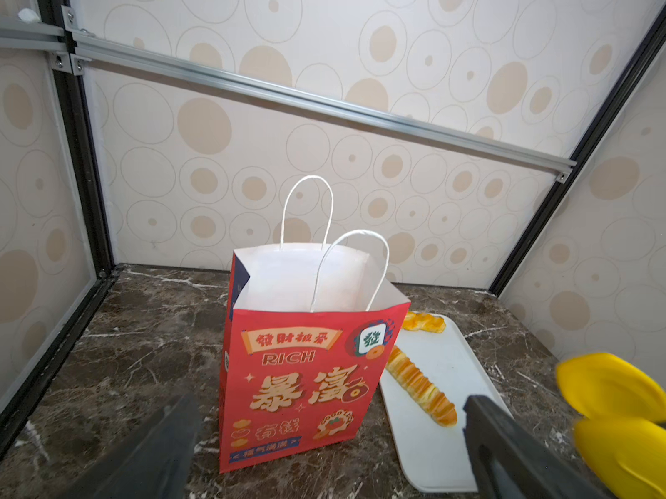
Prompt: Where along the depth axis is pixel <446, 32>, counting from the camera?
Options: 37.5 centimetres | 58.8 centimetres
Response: 58.8 centimetres

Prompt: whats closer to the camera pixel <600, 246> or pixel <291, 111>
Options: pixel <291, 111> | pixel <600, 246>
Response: pixel <291, 111>

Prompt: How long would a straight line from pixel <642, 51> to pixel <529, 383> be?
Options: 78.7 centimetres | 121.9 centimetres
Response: 78.7 centimetres

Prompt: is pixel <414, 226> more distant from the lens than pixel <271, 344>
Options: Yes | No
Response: Yes

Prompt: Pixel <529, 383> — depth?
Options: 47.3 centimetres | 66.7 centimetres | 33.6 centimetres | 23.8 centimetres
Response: 66.7 centimetres

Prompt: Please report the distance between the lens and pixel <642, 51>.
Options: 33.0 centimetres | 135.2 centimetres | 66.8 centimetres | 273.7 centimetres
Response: 66.8 centimetres

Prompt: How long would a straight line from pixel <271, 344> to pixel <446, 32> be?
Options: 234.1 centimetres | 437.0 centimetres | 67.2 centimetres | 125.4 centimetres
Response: 67.2 centimetres

